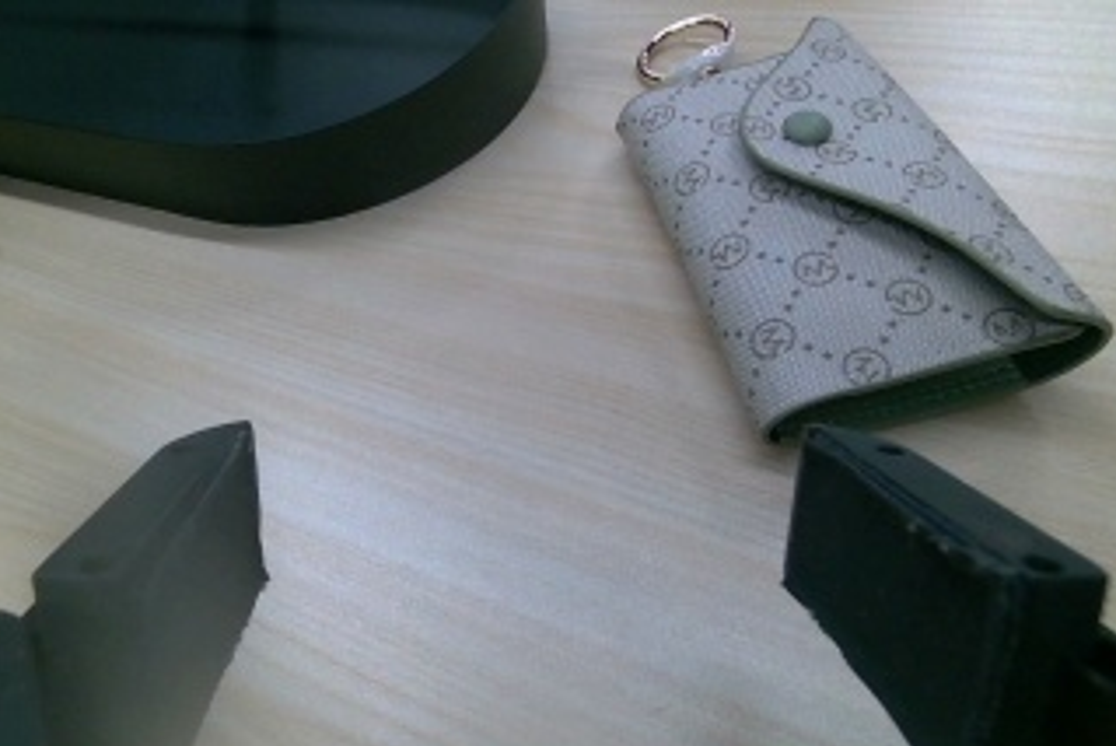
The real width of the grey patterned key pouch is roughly 6.1 centimeters.
